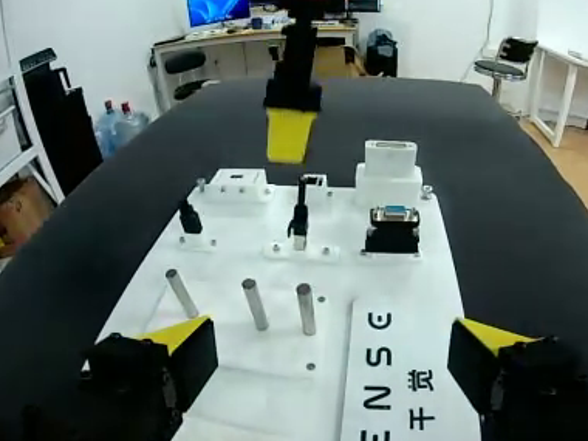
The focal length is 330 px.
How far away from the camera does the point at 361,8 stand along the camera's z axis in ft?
7.631

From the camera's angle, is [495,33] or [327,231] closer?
[327,231]

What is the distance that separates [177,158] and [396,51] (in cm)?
266.4

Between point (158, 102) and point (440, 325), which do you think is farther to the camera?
point (158, 102)

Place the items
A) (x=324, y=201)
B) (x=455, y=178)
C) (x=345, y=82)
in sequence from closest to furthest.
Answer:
1. (x=324, y=201)
2. (x=455, y=178)
3. (x=345, y=82)

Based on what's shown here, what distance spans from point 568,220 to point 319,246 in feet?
0.854

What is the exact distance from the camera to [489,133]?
0.424 metres

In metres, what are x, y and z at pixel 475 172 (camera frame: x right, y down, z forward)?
(0.211, -0.055, 0.335)

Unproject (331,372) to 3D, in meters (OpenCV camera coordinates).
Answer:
(0.020, 0.089, 0.175)

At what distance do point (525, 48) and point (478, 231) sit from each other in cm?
201.9

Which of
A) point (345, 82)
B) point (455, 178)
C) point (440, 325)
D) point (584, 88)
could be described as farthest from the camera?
point (584, 88)

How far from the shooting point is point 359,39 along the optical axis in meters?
2.555

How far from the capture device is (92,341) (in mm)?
205

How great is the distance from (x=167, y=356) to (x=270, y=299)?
0.473ft

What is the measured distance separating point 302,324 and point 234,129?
15.30 inches

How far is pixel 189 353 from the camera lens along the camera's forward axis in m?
0.091

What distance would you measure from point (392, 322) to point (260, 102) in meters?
0.521

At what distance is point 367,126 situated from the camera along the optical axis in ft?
1.519

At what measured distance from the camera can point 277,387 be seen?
0.169 meters

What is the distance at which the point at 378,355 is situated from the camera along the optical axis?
17.8cm

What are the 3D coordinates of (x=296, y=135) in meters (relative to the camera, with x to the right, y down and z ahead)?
(0.001, -0.045, 0.168)

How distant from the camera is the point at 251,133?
0.475 meters

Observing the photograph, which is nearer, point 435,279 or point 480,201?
point 435,279
